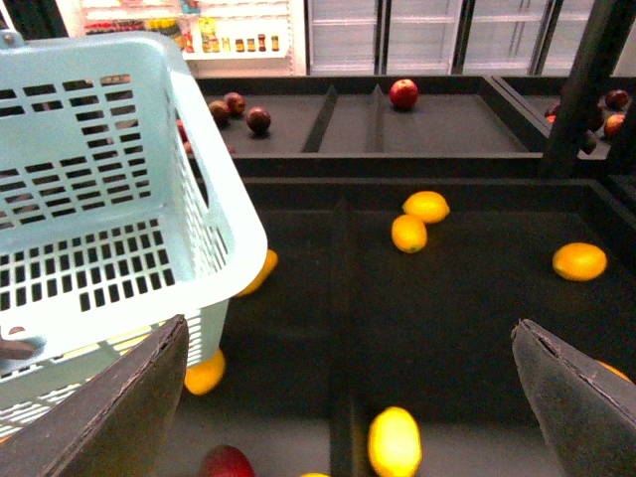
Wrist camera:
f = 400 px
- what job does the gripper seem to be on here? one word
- Picking
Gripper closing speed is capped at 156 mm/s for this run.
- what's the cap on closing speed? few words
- 156 mm/s
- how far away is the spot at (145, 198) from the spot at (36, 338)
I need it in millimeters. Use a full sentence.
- The distance of the spot at (36, 338) from the spot at (145, 198) is about 307 millimeters.
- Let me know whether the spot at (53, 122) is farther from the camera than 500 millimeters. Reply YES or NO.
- NO
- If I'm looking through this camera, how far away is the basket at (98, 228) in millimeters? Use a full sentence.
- The estimated depth of the basket at (98, 228) from the camera is 446 millimeters.
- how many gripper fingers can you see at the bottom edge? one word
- Two
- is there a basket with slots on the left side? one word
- Yes
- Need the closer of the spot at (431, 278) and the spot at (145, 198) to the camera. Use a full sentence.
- Of the two, the spot at (431, 278) and the spot at (145, 198), the one nearest the camera is the spot at (145, 198).
